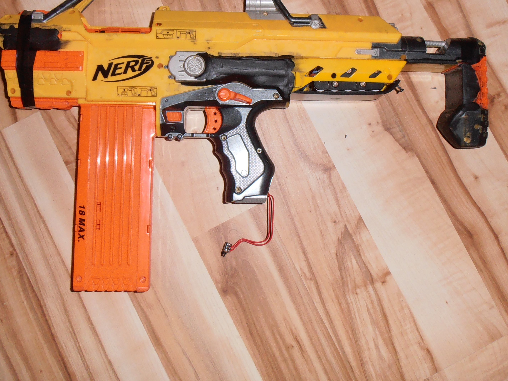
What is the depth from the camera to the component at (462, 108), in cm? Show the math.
Edges: (462, 62), (462, 148)
True span parallel to the image plane ≈ 10.1 cm
Span in the image = 148 - 62 = 86 px
Focal length ≈ 530 px
Depth = focal length × true span / span in the image = 530 × 10.1 / 86 = 62.2 cm
